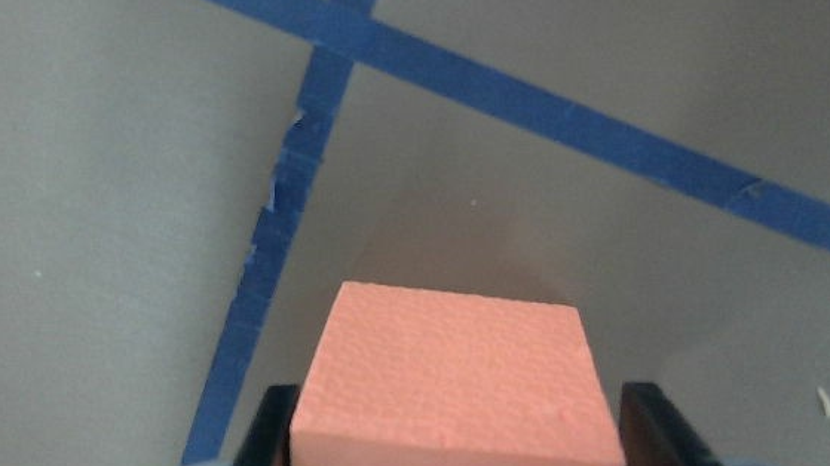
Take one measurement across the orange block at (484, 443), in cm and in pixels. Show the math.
Physical size ≈ 6.1 cm
Endpoints: (291, 443), (618, 443)
Apparent size = 618 − 291 = 327 px
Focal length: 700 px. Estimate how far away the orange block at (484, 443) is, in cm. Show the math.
Depth = focal length × physical size ÷ apparent size = 700 × 6.1 ÷ 327 = 13.1 cm
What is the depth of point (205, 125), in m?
0.166
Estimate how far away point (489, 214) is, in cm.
16.8
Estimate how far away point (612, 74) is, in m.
0.153
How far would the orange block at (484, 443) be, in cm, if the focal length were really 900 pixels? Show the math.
Depth = focal length × physical size ÷ apparent size = 900 × 6.1 ÷ 327 = 16.8 cm
